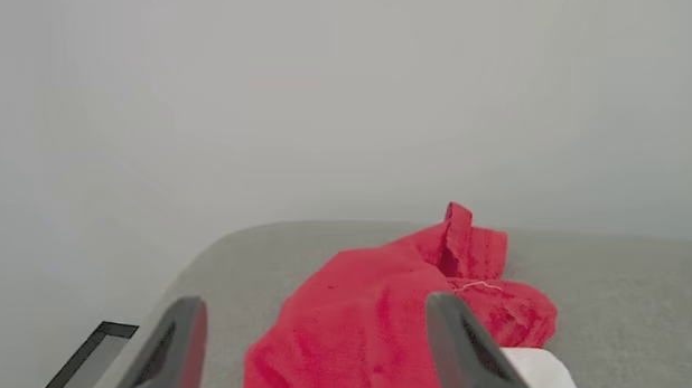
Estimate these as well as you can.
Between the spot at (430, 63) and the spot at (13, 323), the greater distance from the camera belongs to the spot at (13, 323).
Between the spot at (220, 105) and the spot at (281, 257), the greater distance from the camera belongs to the spot at (220, 105).
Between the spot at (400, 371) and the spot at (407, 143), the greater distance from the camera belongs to the spot at (407, 143).
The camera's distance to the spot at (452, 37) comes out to 538 millimetres.
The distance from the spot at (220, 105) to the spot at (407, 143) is 218 millimetres.
